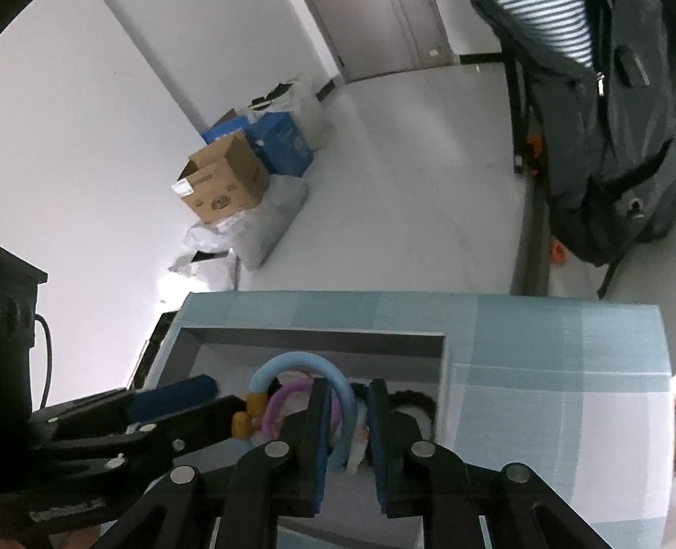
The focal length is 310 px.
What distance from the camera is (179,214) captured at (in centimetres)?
104.3

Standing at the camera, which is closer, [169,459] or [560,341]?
[169,459]

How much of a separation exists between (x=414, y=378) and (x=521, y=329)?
0.250 feet

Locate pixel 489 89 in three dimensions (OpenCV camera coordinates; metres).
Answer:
(0.784, -1.018, 1.307)

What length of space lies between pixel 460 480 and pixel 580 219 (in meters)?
0.36

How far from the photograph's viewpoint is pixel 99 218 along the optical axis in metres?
0.77

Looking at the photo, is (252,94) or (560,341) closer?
(560,341)

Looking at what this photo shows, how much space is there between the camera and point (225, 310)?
288 millimetres

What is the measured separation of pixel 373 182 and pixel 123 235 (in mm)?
884

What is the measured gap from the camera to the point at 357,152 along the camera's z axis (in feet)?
4.14

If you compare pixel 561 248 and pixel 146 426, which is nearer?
pixel 146 426

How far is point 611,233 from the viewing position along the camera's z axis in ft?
0.78

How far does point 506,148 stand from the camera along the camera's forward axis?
0.94 meters

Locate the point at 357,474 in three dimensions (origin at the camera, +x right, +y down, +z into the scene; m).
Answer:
(0.011, 0.113, 0.149)

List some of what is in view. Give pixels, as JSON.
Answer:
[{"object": "light blue ring", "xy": [300, 362]}]

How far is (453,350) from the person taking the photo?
17.9cm

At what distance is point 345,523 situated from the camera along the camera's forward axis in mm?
132

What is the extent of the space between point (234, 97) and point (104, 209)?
843 mm
